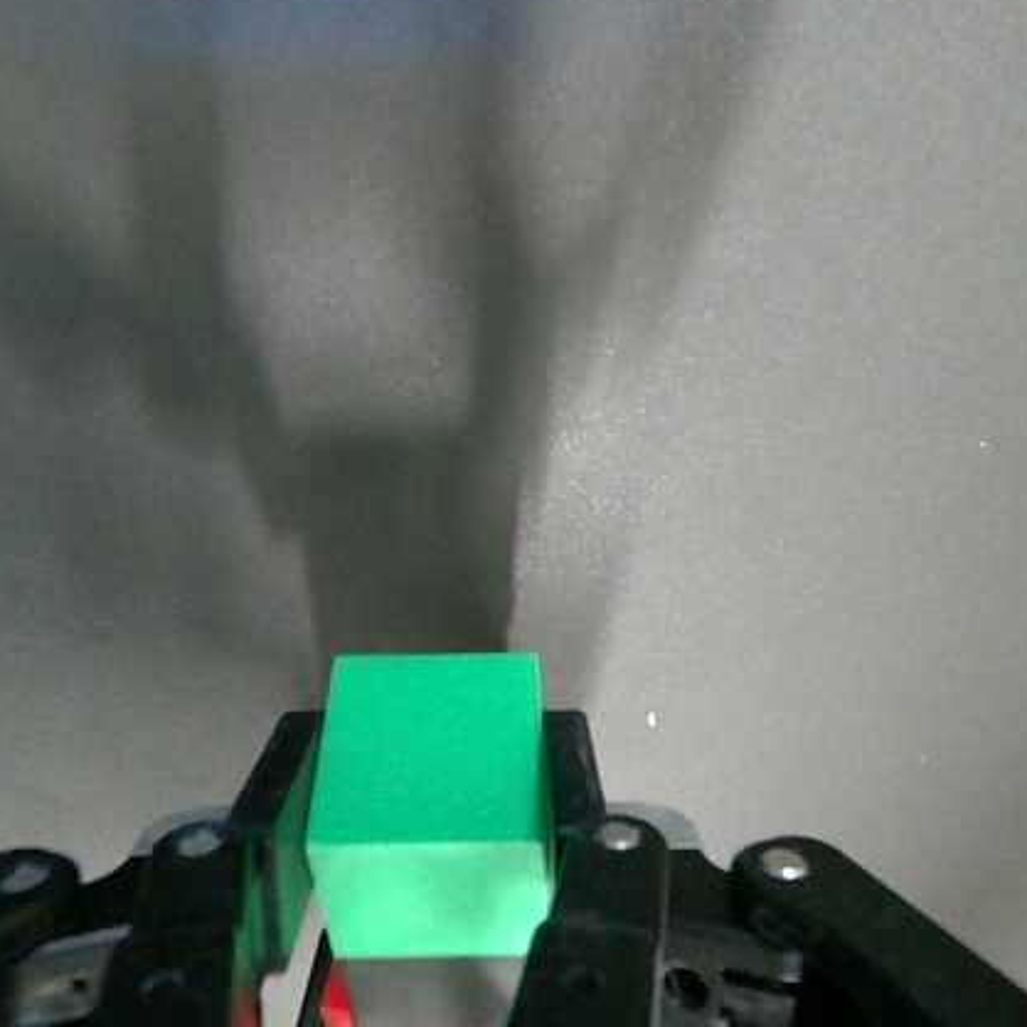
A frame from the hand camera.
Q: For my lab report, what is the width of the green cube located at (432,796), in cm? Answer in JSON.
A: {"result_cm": 3.4}
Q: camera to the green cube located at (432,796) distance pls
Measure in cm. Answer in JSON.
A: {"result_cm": 13.5}
